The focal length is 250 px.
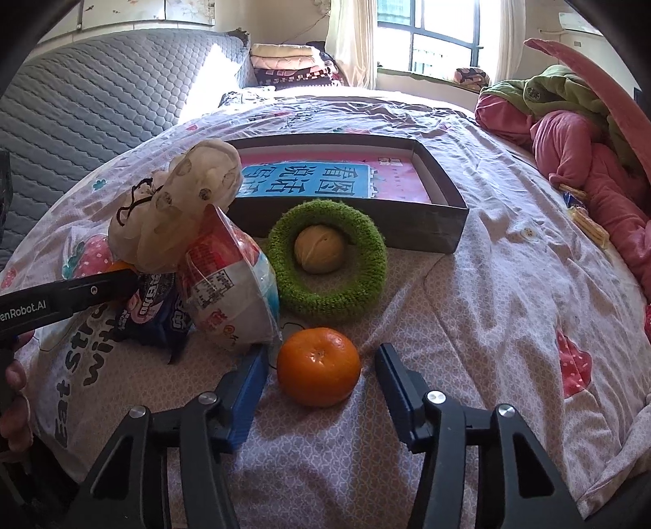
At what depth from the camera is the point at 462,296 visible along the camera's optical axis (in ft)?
0.46

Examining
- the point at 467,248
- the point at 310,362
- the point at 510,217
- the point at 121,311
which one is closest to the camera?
the point at 310,362

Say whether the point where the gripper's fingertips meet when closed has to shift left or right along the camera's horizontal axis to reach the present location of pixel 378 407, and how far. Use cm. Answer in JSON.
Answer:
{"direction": "right", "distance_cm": 2.4}

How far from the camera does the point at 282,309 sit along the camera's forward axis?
14.3 cm

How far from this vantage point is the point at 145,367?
0.375ft

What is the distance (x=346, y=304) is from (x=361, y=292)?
10 millimetres

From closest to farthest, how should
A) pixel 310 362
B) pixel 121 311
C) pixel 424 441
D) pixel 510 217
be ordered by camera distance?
pixel 424 441, pixel 310 362, pixel 121 311, pixel 510 217

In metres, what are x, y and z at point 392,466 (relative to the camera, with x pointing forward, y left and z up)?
(0.084, -0.030, -0.078)

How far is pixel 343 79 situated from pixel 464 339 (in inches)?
104.90

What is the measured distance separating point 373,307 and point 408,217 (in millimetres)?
68

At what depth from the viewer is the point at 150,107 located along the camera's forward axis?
0.60 metres

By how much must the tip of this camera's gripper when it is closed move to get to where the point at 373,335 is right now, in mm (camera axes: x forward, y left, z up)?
(0, -26, 10)

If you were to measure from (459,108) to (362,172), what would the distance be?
130.5 cm

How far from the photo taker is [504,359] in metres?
0.11

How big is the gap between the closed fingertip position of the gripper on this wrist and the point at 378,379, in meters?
0.03

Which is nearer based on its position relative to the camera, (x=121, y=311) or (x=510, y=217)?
(x=121, y=311)

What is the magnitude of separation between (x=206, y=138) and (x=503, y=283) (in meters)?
0.58

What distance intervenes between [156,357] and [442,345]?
16.4 cm

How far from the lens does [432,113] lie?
0.65 meters

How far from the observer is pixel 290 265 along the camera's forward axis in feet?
0.49

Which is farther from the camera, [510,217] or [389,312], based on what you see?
[510,217]

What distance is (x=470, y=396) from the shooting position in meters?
0.10

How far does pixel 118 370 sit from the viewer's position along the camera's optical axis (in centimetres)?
11.1

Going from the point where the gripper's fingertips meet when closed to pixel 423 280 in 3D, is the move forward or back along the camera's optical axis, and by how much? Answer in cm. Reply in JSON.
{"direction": "forward", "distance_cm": 2.4}

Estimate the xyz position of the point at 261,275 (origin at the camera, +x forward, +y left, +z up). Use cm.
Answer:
(11.5, 2.9, 0.5)

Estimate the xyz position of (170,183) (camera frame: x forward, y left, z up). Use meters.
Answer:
(0.090, 0.069, 0.046)

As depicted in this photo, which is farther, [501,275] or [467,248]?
[467,248]
